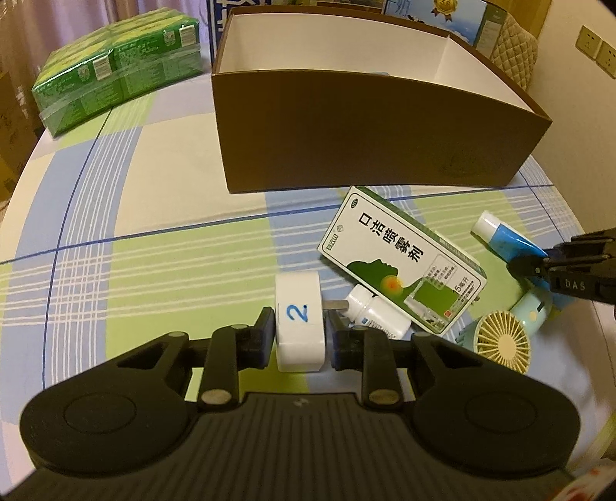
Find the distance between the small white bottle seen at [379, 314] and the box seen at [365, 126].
14.1 cm
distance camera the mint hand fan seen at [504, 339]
16.3 cm
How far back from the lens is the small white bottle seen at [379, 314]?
18.0 cm
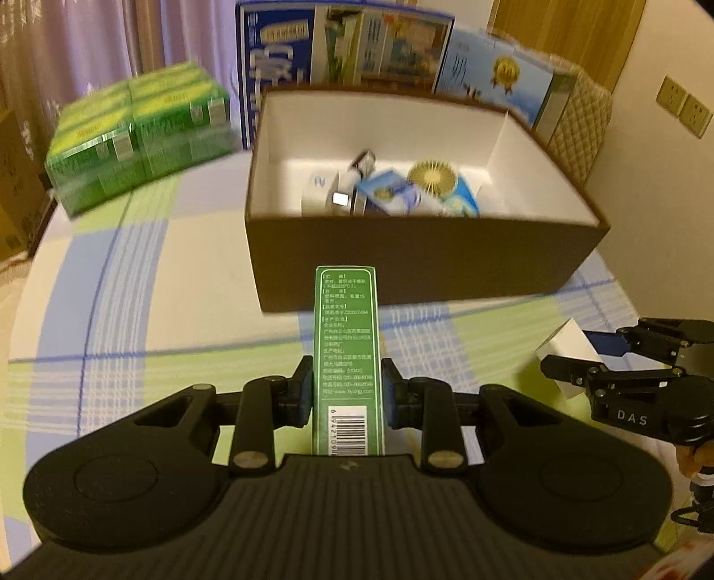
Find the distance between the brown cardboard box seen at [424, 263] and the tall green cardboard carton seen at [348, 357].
14.6 cm
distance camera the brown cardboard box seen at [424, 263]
26.5 cm
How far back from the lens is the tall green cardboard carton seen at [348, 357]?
14.1 cm
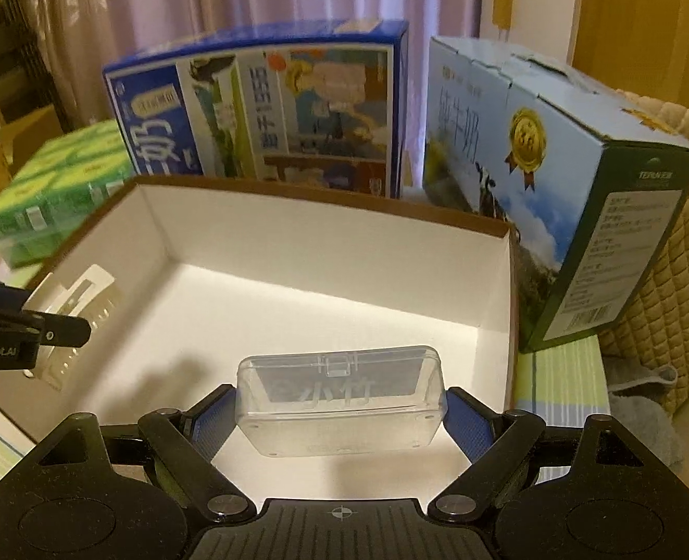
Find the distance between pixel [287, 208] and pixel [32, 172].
45.2 cm
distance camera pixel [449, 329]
33.5 cm
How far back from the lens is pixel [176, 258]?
40.4 cm
